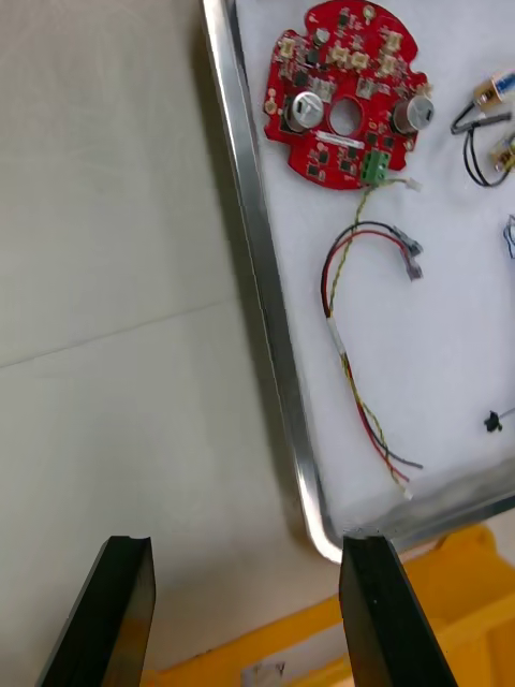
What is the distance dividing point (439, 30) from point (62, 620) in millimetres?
406

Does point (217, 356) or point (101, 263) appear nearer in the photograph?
point (101, 263)

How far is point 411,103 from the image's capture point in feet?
0.72

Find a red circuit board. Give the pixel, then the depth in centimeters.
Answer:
(344,92), 22.2 centimeters

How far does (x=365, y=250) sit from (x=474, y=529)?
0.22 m

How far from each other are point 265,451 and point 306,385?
0.157 ft

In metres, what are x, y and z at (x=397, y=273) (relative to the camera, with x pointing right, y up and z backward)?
(0.092, 0.043, -0.260)

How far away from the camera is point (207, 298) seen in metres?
0.24

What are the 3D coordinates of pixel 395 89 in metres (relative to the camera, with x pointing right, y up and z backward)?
(0.080, 0.137, -0.227)

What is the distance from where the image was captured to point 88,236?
0.722ft

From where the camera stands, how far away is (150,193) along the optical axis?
22.5 centimetres

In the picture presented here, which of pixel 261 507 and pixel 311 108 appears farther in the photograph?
pixel 261 507

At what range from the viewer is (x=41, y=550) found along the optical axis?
232mm

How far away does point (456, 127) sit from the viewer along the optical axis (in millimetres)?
252

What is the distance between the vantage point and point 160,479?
0.25 metres

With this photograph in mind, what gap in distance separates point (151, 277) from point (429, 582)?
26.5cm

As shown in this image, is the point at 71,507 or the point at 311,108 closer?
the point at 311,108

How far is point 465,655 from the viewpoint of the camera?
32.6cm
